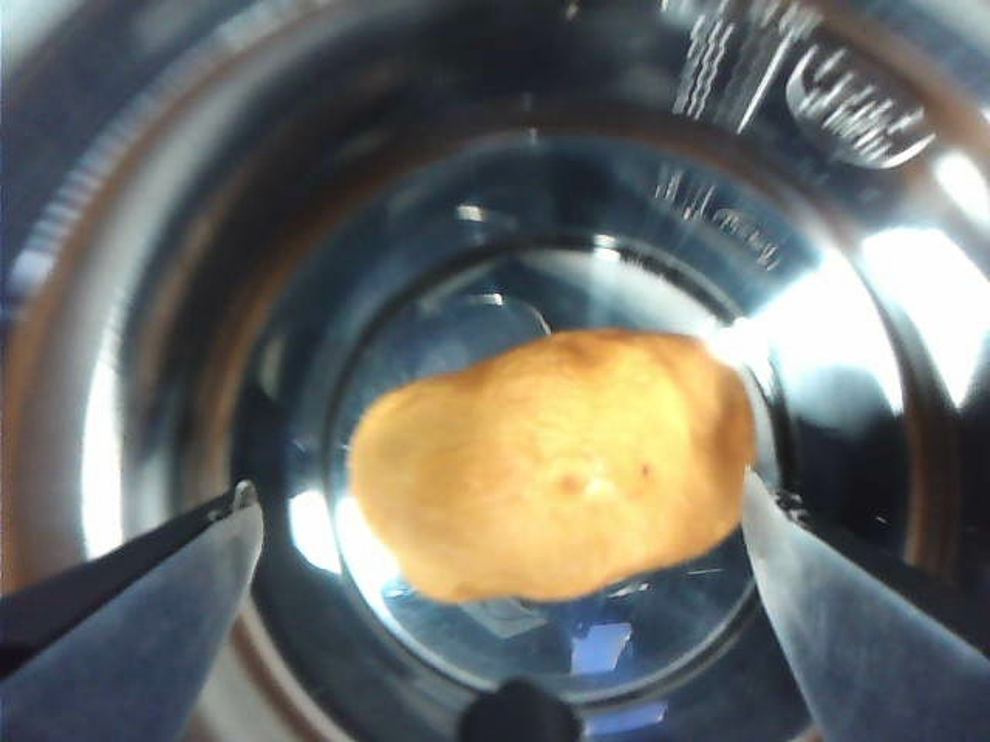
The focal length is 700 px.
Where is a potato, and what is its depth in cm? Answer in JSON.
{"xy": [556, 462], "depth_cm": 14.2}
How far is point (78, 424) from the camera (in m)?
0.15
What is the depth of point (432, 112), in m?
0.17
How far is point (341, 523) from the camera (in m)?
0.21
